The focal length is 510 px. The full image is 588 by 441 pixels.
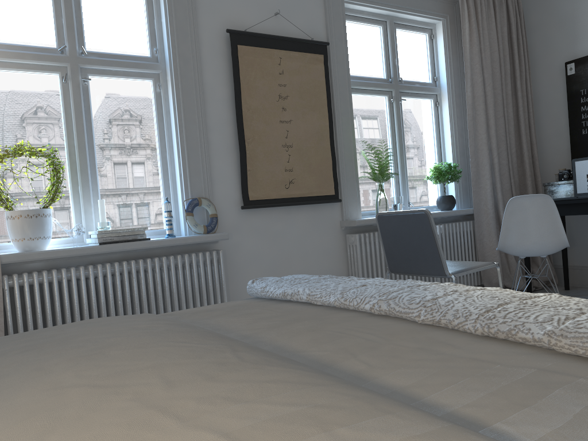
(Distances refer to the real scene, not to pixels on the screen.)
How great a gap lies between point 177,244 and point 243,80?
115cm

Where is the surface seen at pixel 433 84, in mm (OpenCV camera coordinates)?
(1199, -1249, 4364)

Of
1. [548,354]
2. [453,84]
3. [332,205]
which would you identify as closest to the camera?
[548,354]

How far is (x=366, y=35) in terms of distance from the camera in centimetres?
401

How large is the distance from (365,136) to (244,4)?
1330 millimetres

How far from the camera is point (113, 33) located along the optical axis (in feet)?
9.81

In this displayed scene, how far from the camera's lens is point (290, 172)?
3.43 m

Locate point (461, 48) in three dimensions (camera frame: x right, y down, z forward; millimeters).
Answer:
(1443, -1558, 4375)

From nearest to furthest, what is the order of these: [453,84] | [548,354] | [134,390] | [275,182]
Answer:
[134,390] < [548,354] < [275,182] < [453,84]

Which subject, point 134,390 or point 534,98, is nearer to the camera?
point 134,390

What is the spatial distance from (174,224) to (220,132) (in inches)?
25.5

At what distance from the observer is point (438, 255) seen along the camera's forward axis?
104 inches

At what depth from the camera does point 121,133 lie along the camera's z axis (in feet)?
9.85

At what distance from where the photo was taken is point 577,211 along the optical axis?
143 inches

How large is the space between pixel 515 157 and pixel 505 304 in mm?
3733

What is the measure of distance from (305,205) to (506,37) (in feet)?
7.97

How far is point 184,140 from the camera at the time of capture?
3.05 meters

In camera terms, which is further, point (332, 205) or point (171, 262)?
point (332, 205)

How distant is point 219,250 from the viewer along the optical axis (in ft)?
9.97

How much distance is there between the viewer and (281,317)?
4.28 ft

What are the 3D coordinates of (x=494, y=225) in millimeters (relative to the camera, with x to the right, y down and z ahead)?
(1639, -32, 4169)

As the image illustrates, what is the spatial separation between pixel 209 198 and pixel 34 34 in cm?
130

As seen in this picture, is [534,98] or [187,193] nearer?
[187,193]
